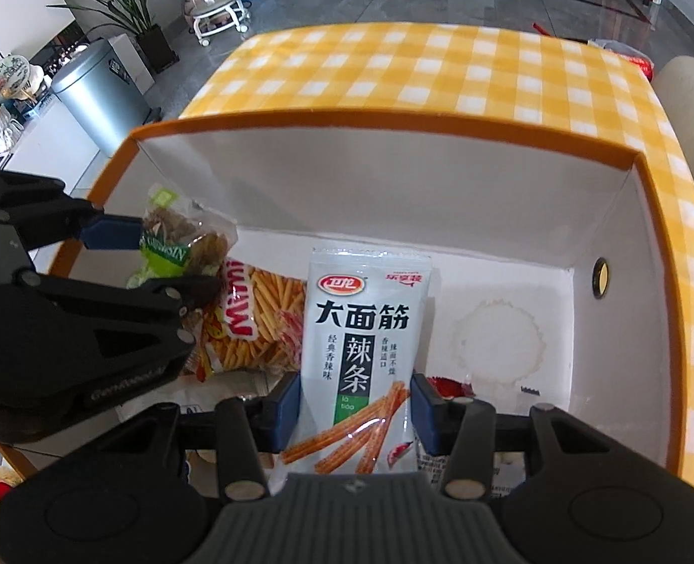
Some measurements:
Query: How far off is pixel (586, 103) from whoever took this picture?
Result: About 290 mm.
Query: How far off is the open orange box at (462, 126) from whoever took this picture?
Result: About 150 mm.
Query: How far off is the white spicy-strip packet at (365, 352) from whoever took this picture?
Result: About 142 mm.
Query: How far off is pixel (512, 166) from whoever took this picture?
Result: About 160 mm.
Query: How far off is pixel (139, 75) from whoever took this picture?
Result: About 1256 mm.
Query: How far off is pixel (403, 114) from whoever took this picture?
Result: About 153 mm.
